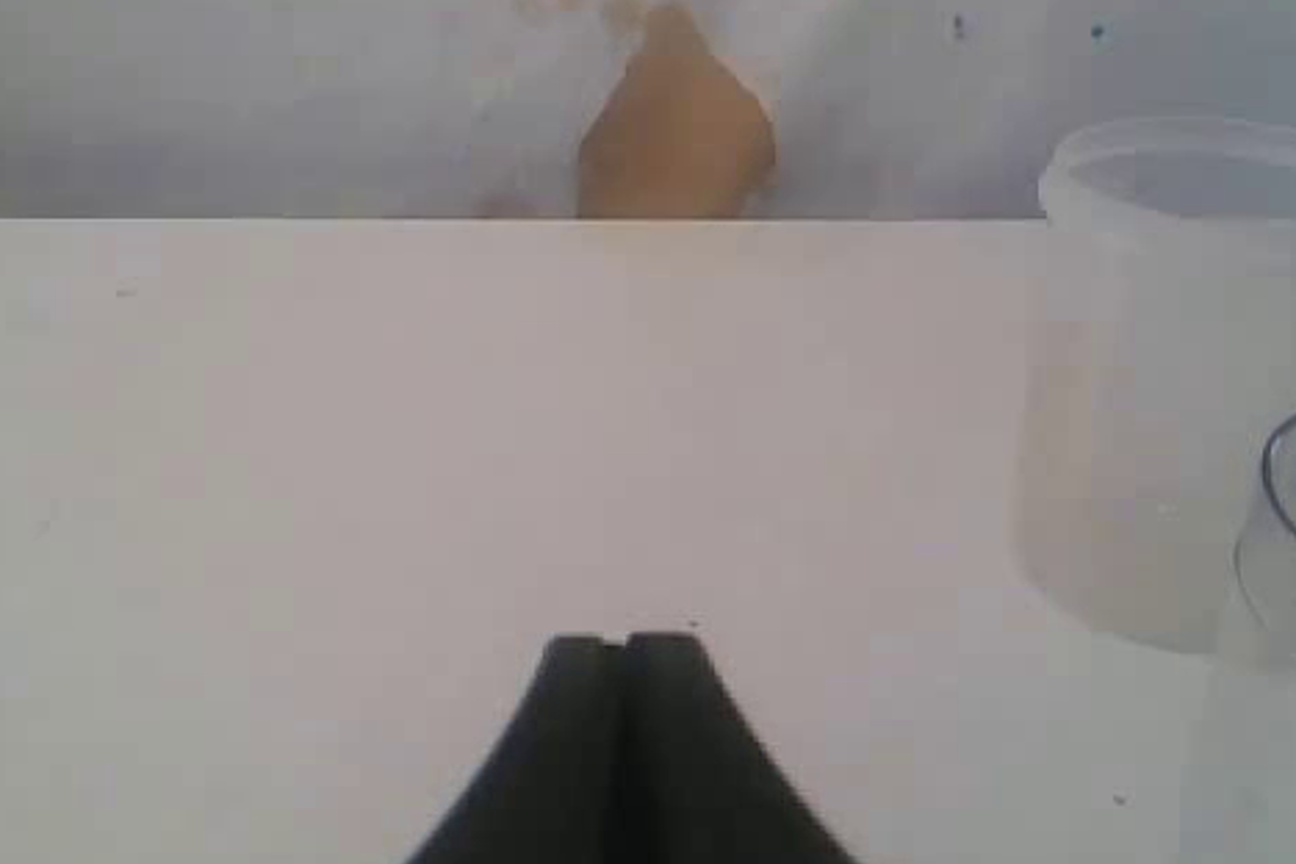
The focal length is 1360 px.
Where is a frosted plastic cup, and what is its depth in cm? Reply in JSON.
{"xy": [1217, 250], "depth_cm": 35.1}
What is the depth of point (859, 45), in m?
0.672
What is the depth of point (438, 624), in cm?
42.3
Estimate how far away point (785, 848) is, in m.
0.084
